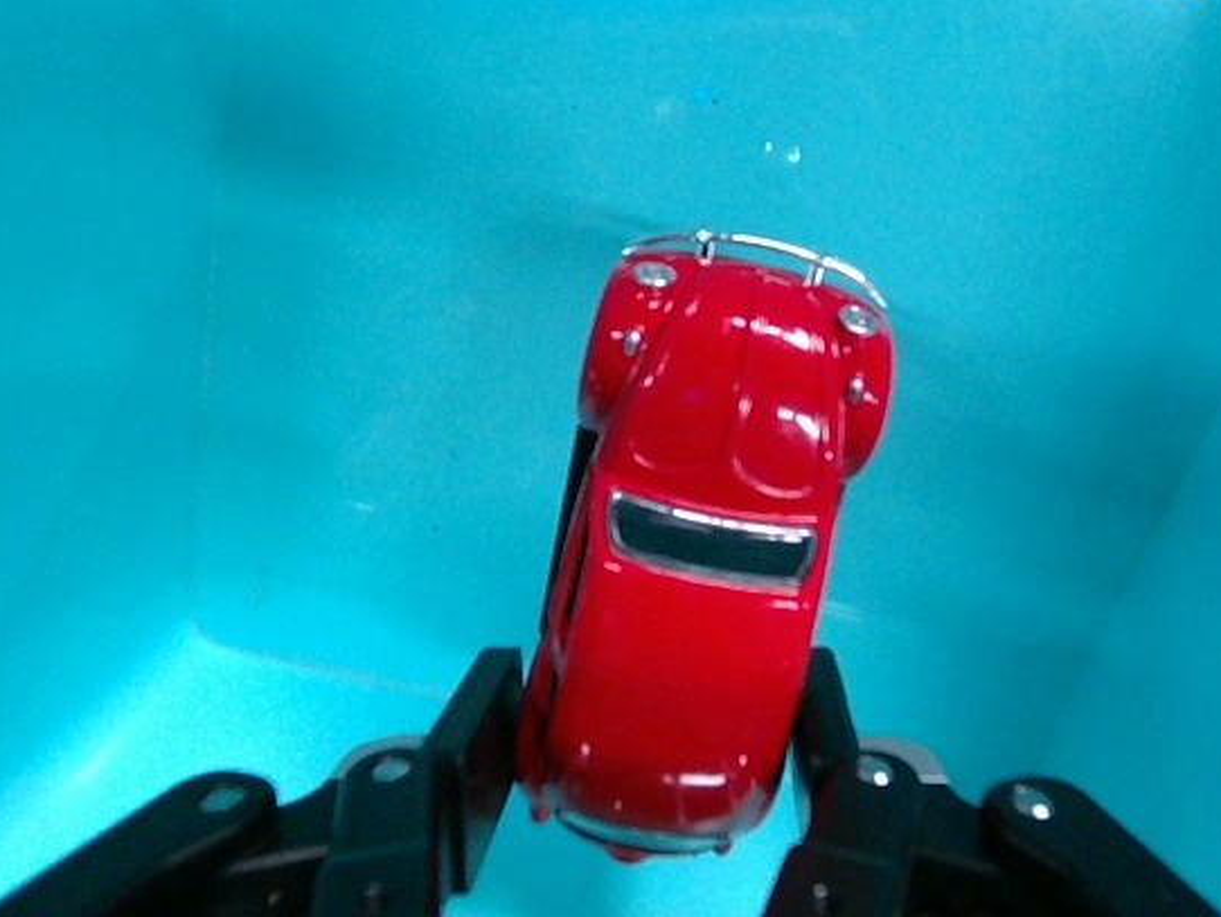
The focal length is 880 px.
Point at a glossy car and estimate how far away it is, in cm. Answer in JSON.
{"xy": [740, 352], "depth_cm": 12.6}
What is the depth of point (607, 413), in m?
0.130
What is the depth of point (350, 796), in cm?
11.0
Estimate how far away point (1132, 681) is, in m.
0.185
